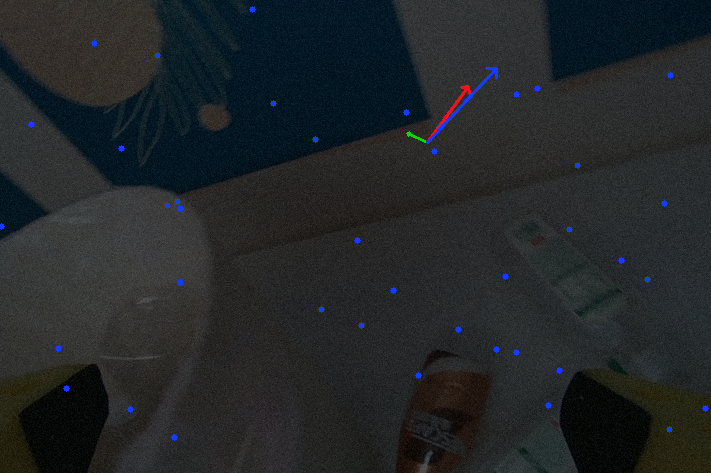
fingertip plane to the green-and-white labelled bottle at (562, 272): 0.272 m
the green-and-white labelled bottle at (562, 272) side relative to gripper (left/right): right
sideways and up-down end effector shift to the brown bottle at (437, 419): 0.084 m right / 0.233 m down
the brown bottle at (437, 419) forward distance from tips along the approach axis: 0.191 m
